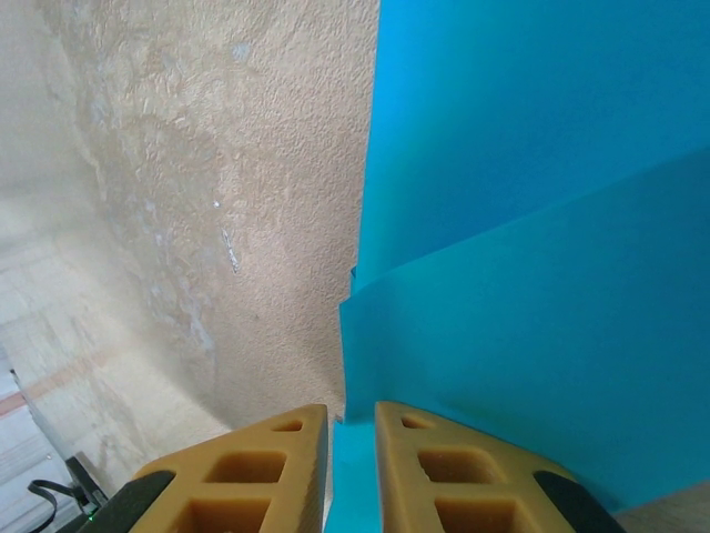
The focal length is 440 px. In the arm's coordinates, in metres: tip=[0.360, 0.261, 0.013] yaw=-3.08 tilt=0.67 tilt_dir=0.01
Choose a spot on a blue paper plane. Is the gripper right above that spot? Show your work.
Blue paper plane: pixel (534, 278)
Spot straight below the gripper: (367, 410)
Offset right in the image ≈ 0.030 m
Offset up in the image ≈ 0.041 m
Image right, in the arm's axes = (cos(yaw), sin(yaw)) = (cos(-3.08), sin(-3.08)) = (-0.998, -0.062)
Image up, in the arm's axes = (-sin(yaw), cos(yaw)) = (0.062, -0.998)
Move = offset right × image right + offset up × image up = 0.030 × (-0.998, -0.062) + 0.041 × (0.062, -0.998) = (-0.027, -0.043) m
Target = tip + move = (0.360, 0.261) + (-0.027, -0.043) = (0.333, 0.218) m
Length of the move = √((-0.027)² + (-0.043)²) = 0.051 m
Lined up (within 0.02 m)? 0.051 ≥ 0.02, so no
